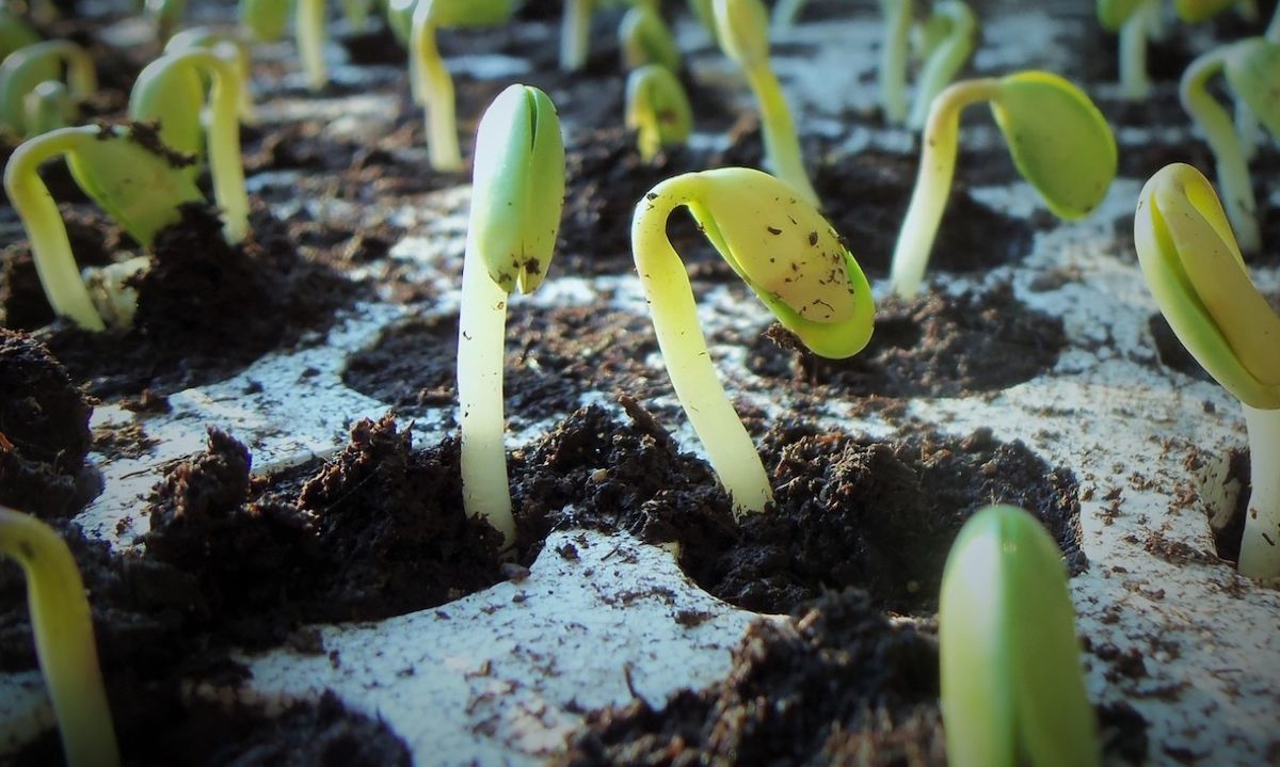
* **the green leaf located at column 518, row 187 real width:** 9 millimetres.
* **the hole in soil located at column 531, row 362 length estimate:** 46 millimetres.
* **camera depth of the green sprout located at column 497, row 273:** 171 millimetres.
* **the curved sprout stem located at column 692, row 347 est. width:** 5 millimetres.
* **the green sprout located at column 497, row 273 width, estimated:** 8 millimetres.
